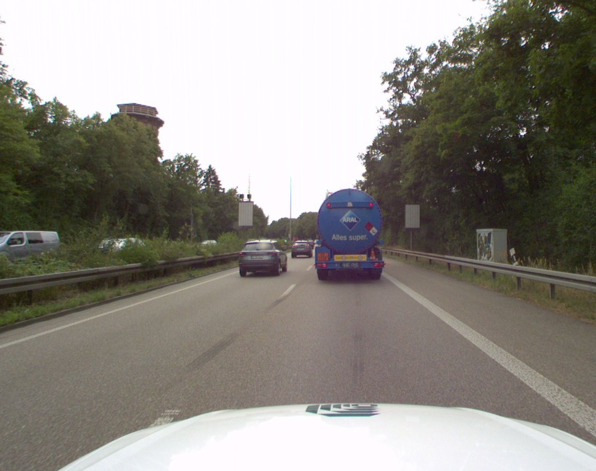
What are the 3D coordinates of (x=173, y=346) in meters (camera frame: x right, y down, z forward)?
(-1.73, 1.55, 6.38)

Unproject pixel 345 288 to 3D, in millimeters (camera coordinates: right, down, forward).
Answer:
(1599, 1688, 14197)

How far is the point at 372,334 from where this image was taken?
6.81m

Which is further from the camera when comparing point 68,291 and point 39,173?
point 39,173

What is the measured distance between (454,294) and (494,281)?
310cm

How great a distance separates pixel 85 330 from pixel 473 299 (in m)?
8.31

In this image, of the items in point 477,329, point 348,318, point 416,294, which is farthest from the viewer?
point 416,294

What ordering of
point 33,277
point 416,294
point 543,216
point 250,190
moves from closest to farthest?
point 33,277 → point 416,294 → point 543,216 → point 250,190

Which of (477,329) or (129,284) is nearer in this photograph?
(477,329)

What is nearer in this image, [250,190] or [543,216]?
[543,216]

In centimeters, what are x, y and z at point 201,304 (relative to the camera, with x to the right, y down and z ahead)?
(-228, 166, 1082)

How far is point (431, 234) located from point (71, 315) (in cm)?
3307

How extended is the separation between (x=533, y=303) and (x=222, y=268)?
17.6 meters

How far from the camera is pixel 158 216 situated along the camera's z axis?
64.2m

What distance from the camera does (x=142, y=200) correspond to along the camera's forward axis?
5992cm

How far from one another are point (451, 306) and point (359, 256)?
555 centimetres

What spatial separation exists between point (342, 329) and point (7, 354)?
4.76 metres

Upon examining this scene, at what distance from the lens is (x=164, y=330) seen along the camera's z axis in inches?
302

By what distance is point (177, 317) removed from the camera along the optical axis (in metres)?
9.10

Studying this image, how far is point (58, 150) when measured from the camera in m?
38.8

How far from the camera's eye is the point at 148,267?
15.8 m

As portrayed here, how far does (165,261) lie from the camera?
17.6m

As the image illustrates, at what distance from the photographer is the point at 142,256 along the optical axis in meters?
15.7
